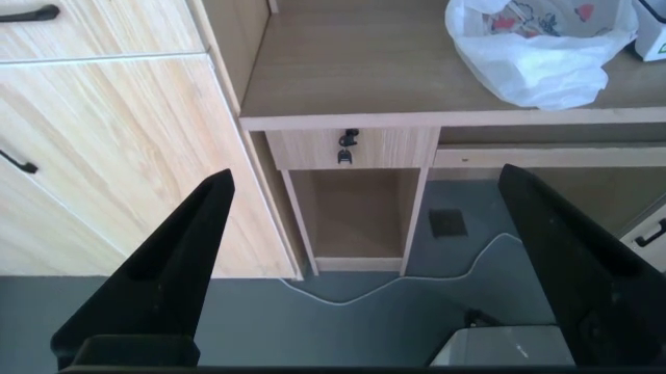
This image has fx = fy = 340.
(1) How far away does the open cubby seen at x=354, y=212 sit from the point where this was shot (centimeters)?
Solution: 107.8 centimeters
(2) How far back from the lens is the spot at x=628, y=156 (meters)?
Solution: 0.584 meters
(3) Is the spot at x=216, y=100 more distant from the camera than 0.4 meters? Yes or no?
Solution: yes
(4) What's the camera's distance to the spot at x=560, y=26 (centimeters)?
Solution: 58.4 centimeters
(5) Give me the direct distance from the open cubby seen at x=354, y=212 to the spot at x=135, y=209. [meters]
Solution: 0.603 meters
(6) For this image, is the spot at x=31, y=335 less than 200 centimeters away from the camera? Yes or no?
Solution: yes
